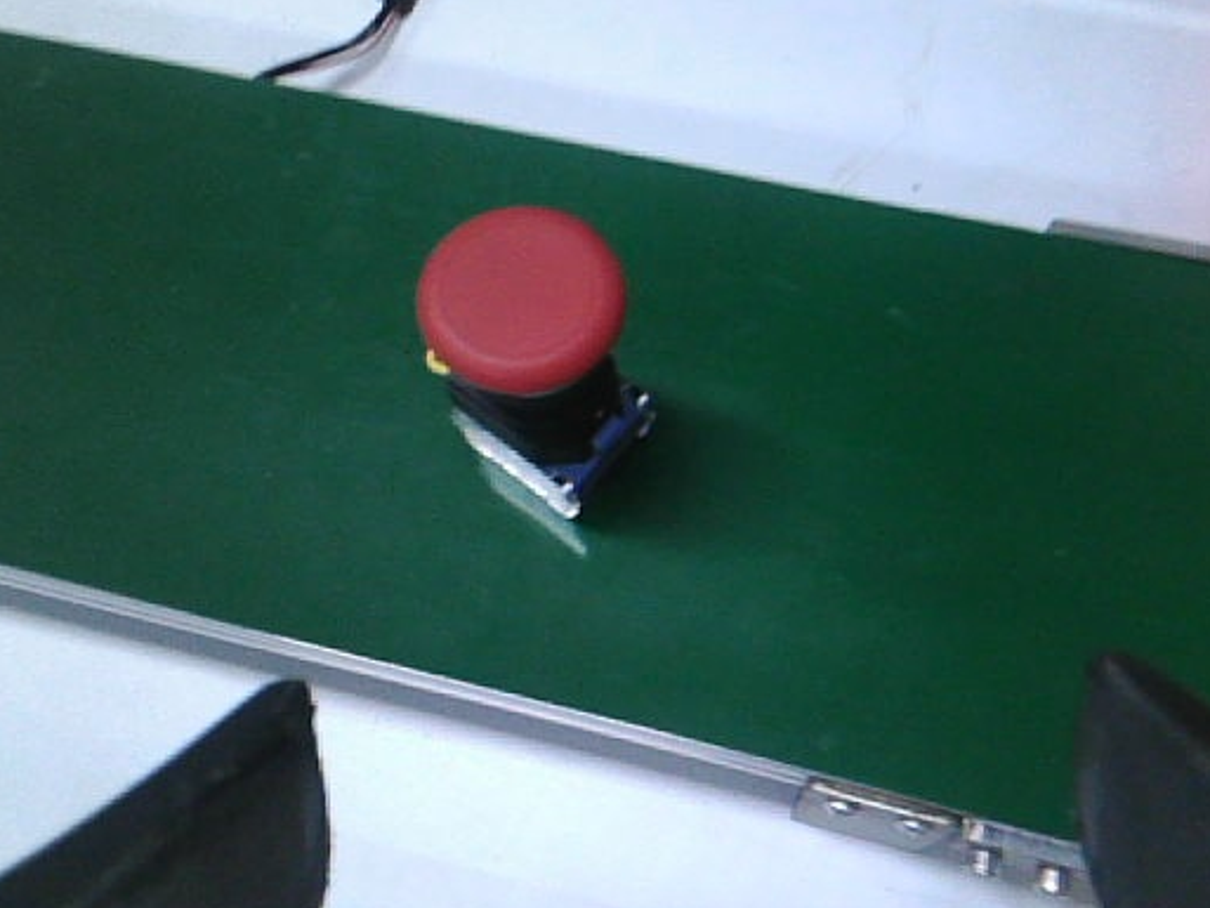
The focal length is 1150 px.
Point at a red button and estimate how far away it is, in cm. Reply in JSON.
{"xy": [520, 288], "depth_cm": 20.7}
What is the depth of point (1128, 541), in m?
0.259
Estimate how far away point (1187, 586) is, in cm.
25.4
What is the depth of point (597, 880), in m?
0.299
